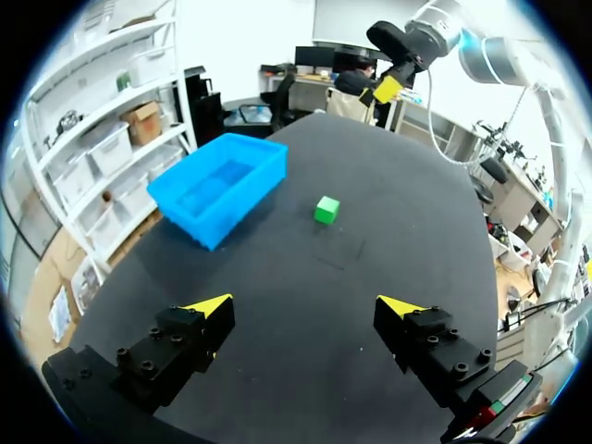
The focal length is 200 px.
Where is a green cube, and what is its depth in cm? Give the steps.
Pixel: (326, 209)
Endpoints: (322, 223), (330, 198)
Apparent span = sqrt((330 - 322)^2 + (223 - 198)^2) = 26 px
Physical span ≈ 4.2 cm
Depth = focal length * physical span / apparent span = 200 * 4.2 / 26 = 32.3 cm
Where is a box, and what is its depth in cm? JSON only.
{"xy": [245, 204], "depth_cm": 30.8}
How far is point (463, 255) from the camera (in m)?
0.295
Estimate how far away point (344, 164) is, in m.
0.456
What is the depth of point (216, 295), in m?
0.227
